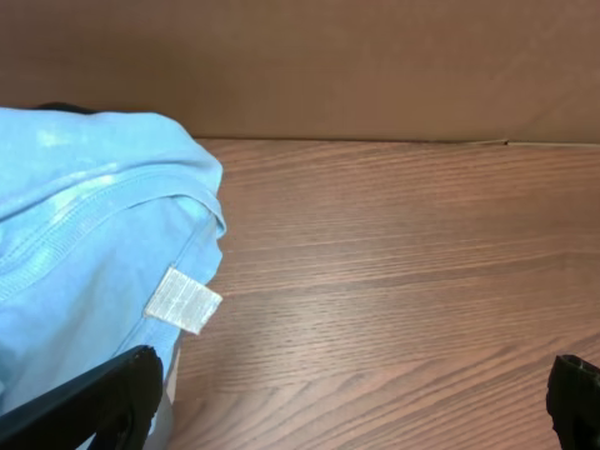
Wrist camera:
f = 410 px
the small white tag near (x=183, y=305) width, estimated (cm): 3
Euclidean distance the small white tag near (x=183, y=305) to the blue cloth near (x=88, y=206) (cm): 7
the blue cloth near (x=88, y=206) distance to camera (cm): 21
